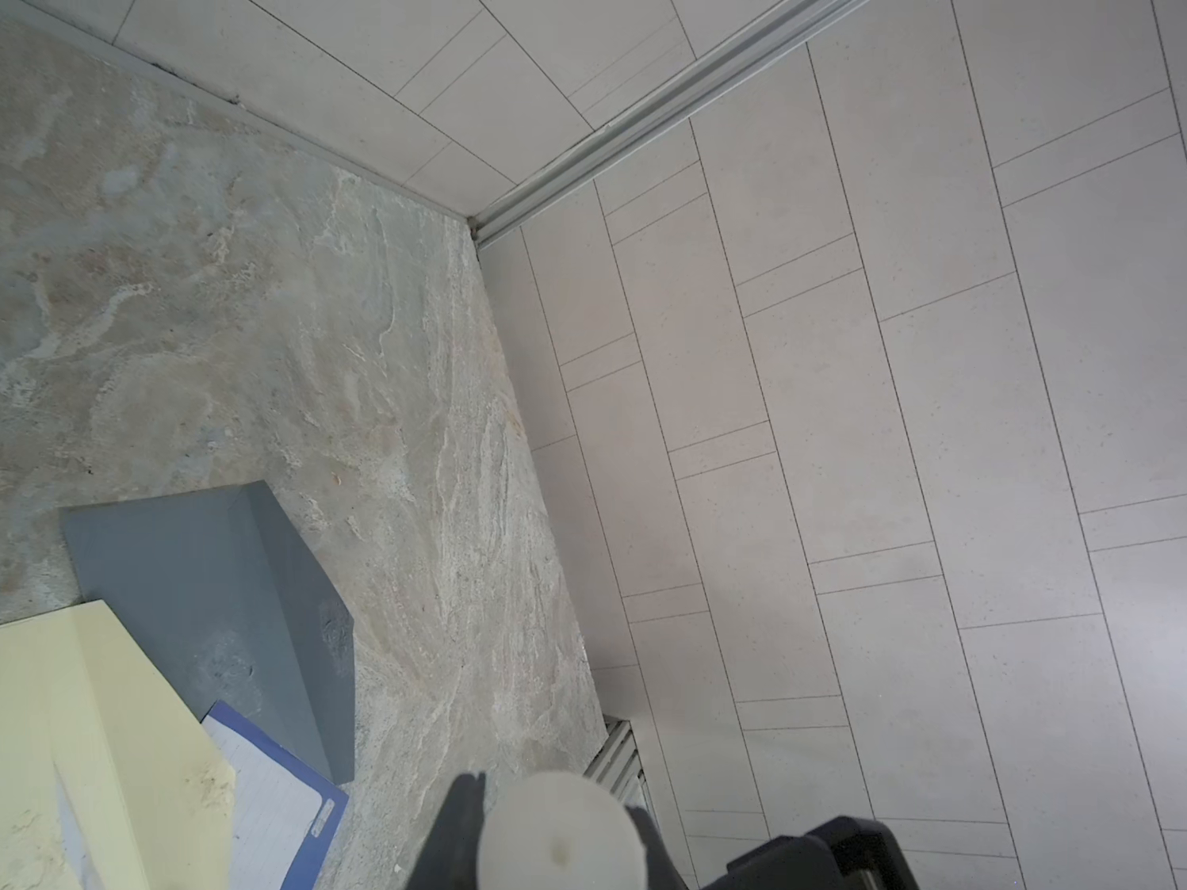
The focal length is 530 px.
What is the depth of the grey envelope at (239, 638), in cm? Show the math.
Actual size ≈ 22.8 cm
Opposite edges: (148, 499), (334, 783)
Size in the image = sqrt((334 - 148)^2 + (783 - 499)^2) = 339 px
Distance from the camera = focal length * actual size / size in the image = 530 * 22.8 / 339 = 35.6 cm
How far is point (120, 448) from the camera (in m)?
0.334
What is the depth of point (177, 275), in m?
0.388
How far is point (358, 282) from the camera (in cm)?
54.2
